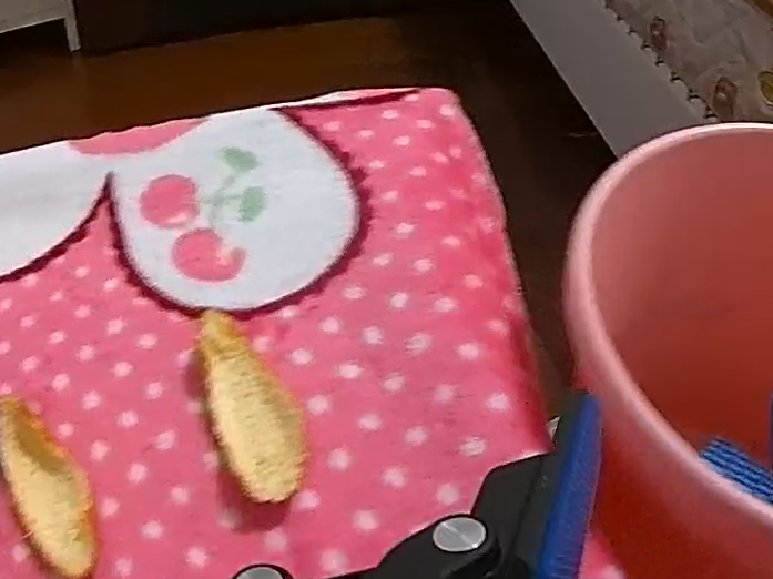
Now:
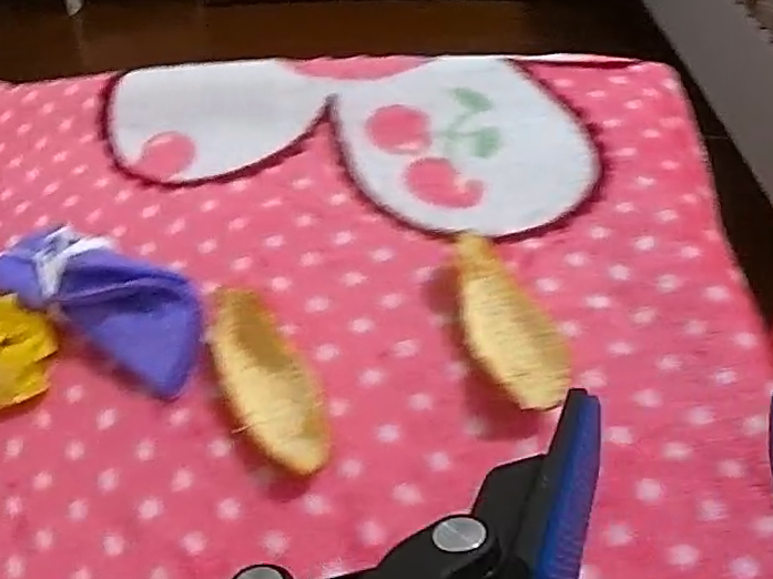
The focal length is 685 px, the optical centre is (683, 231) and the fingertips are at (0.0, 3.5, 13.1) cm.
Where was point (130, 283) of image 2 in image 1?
out of view
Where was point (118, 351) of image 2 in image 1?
out of view
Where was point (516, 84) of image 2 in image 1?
[284, 135]
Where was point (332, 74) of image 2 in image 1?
[111, 150]
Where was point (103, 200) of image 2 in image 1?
out of view
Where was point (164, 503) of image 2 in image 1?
out of view
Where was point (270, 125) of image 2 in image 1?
[57, 212]
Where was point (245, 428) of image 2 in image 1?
[31, 534]
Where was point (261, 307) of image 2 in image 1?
[32, 414]
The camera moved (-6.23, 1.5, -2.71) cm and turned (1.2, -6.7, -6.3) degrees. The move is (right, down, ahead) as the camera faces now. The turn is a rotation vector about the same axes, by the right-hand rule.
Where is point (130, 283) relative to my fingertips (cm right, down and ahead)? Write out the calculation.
Same point in image 1: out of view, so can't triangulate
Depth ≈ 16.6 cm
Right of the camera ≈ -17.8 cm
Down from the camera ≈ 1.7 cm
Offset = (right, down, depth) - fingertips = (-17.8, 1.7, 16.6) - (0.0, 3.5, 13.1) = (-17.8, -1.8, 3.5) cm
Between the fingers? no
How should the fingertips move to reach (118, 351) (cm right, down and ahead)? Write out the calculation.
Same point in image 1: out of view, so can't triangulate
Depth ≈ 16.1 cm
Right of the camera ≈ -18.2 cm
Down from the camera ≈ 3.8 cm
Offset = (right, down, depth) - fingertips = (-18.2, 3.8, 16.1) - (0.0, 3.5, 13.1) = (-18.2, 0.3, 3.0) cm
Between the fingers? no
